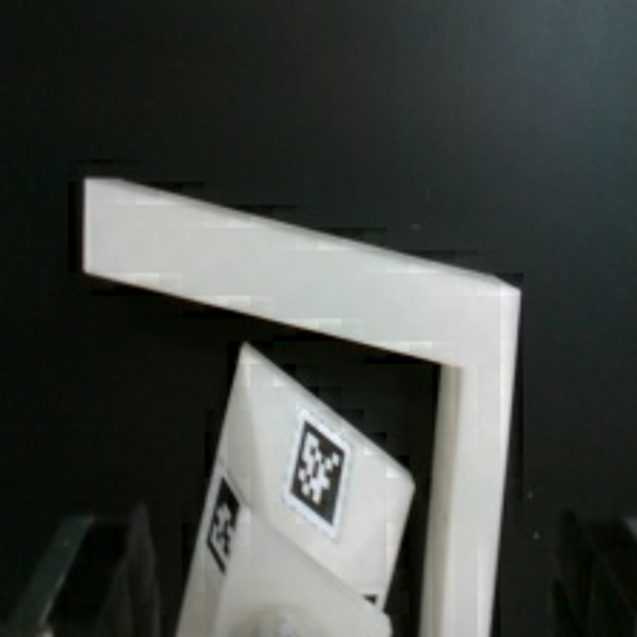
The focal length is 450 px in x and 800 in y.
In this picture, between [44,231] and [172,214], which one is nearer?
[172,214]

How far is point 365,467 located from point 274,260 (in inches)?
2.66

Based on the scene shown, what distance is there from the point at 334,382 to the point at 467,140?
0.086 metres

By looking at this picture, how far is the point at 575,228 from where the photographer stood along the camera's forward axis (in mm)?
204

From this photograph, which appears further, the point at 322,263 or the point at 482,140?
the point at 482,140

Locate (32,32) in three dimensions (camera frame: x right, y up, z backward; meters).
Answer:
(-0.127, 0.069, -0.197)

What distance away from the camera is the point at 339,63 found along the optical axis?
0.650 feet

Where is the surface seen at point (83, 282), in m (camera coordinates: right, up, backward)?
(-0.109, 0.008, -0.206)

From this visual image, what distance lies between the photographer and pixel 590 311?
0.681 feet

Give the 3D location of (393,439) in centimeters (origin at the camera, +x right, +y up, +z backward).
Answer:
(3.4, -3.4, -21.3)

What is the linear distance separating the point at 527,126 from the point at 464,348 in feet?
0.223

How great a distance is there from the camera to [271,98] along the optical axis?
0.199 meters

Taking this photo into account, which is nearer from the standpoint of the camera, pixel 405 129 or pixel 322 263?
pixel 322 263

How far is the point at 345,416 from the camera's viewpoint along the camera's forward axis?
21.2cm

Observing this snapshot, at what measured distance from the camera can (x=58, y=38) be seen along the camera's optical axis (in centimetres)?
19.7

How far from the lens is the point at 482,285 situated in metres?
0.177

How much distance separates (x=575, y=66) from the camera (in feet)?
0.651

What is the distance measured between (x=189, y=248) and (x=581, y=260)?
17.3 cm

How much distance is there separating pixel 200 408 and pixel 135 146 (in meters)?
0.073

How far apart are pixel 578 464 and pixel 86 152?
24.1cm

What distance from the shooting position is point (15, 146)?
0.659 feet
